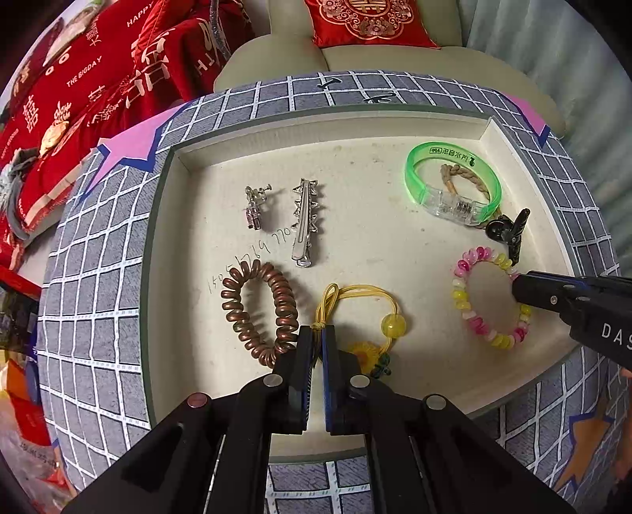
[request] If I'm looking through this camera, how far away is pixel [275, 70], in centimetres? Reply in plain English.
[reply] The range from the camera to pixel [275, 70] is 35.6 cm.
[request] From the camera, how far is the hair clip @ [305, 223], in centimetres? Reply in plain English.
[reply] Seen from the camera, the hair clip @ [305, 223] lies at a depth of 14.6 cm.
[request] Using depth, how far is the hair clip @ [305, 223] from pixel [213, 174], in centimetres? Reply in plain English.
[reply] In the real scene, the hair clip @ [305, 223] and pixel [213, 174] are separated by 9.7 cm, point to point.
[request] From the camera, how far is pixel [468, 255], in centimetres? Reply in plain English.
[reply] From the viewpoint of this photo, pixel [468, 255] is 13.7 cm away.
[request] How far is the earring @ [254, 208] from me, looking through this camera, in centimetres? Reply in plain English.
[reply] The earring @ [254, 208] lies at roughly 14.7 cm from the camera.
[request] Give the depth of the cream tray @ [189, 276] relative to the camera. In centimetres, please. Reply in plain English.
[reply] Relative to the camera, the cream tray @ [189, 276] sits at a depth of 14.6 cm.
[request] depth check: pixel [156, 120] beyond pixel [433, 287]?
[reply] Yes.
